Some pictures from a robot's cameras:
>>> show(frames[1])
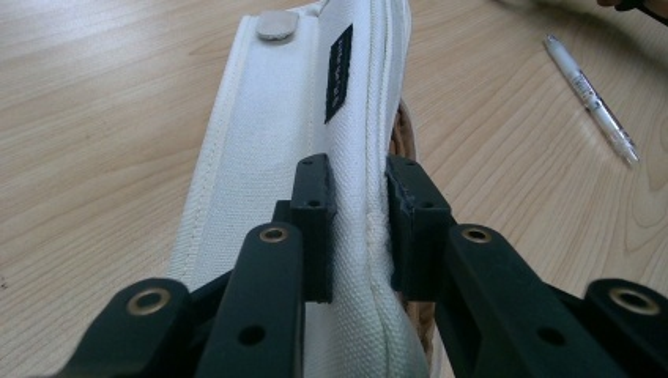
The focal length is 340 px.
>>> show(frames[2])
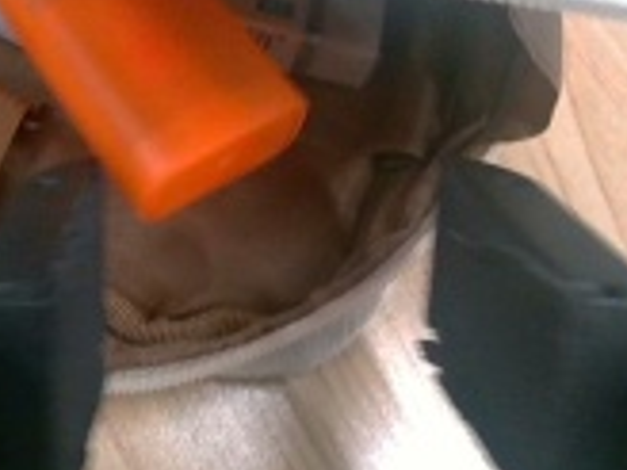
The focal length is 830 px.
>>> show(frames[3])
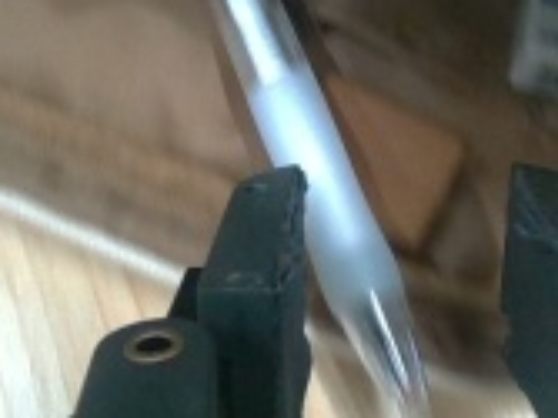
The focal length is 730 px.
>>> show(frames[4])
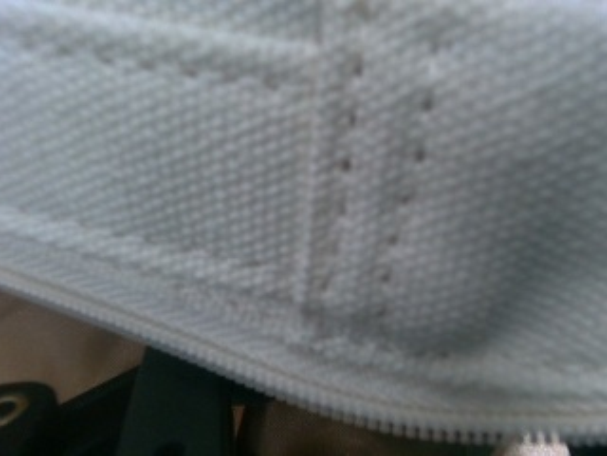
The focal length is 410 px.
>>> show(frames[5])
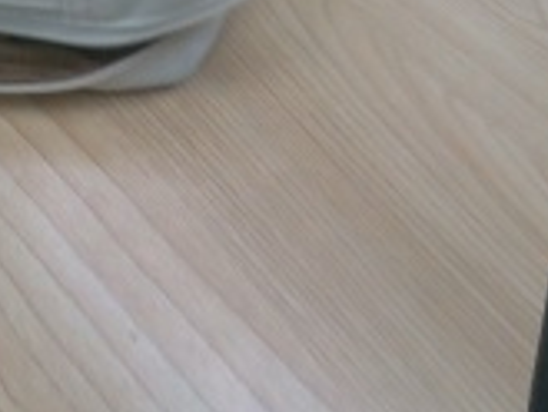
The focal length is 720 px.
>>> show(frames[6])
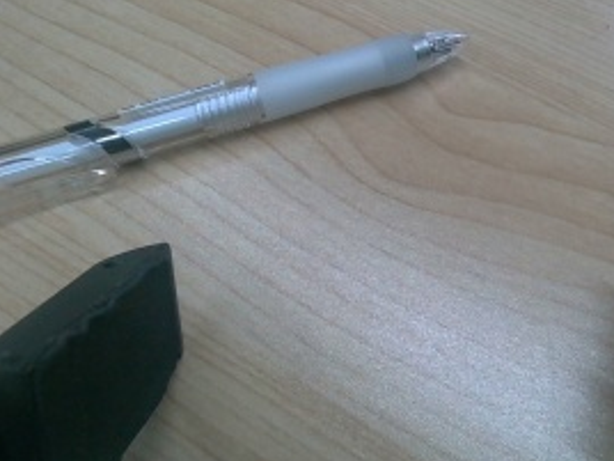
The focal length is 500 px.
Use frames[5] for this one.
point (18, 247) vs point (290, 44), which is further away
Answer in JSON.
{"result": "point (290, 44)"}
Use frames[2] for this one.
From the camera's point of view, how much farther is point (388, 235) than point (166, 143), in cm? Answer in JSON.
{"result_cm": 3.9}
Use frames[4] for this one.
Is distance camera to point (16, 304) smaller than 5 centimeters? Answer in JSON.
{"result": false}
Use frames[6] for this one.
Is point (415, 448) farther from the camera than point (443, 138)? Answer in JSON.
{"result": false}
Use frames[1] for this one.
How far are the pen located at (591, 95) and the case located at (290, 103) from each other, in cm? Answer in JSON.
{"result_cm": 25.4}
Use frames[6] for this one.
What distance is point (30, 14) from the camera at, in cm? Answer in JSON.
{"result_cm": 15.3}
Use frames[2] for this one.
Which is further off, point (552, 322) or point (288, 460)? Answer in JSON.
{"result": "point (288, 460)"}
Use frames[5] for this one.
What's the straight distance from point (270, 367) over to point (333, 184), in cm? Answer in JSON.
{"result_cm": 5.9}
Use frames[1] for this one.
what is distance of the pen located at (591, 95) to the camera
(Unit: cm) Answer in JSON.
{"result_cm": 28.2}
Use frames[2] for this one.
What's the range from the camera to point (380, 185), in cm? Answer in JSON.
{"result_cm": 12.7}
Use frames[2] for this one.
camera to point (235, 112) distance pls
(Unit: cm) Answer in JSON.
{"result_cm": 8.8}
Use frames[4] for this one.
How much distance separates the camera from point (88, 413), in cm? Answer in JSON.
{"result_cm": 6.8}
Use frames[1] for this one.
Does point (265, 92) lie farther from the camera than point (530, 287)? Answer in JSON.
{"result": true}
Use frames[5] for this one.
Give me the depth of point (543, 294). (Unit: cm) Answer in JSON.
{"result_cm": 20.0}
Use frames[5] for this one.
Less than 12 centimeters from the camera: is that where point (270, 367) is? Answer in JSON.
{"result": false}
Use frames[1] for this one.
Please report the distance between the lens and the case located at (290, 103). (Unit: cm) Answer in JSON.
{"result_cm": 20.3}
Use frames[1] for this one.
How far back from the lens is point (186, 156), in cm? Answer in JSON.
{"result_cm": 18.8}
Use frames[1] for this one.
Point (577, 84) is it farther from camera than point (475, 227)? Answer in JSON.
{"result": true}
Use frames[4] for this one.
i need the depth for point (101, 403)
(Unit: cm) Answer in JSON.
{"result_cm": 6.9}
